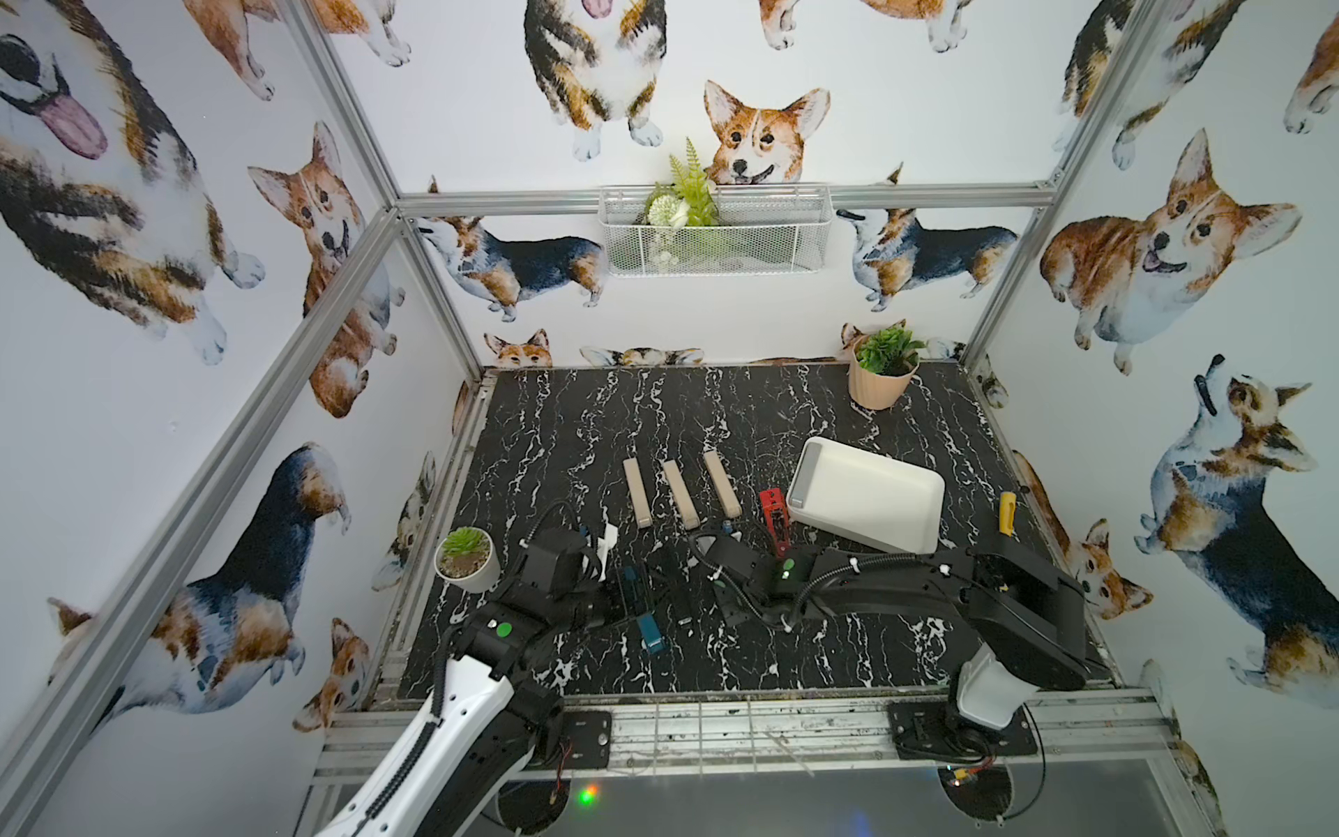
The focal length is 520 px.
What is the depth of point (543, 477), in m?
1.052
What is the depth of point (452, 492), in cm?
105.1
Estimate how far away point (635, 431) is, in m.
1.125
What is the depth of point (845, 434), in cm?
111.4
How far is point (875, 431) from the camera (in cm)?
112.2
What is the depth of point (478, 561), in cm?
85.3
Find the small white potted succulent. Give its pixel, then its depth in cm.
(467, 559), 84.8 cm
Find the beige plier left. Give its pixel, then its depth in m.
(641, 499), 0.983 m
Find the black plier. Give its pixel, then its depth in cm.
(681, 601), 88.5 cm
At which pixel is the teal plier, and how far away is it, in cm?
(653, 639), 82.3 cm
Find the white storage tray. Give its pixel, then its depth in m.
(886, 503), 1.023 m
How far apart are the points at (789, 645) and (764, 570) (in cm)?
25.3
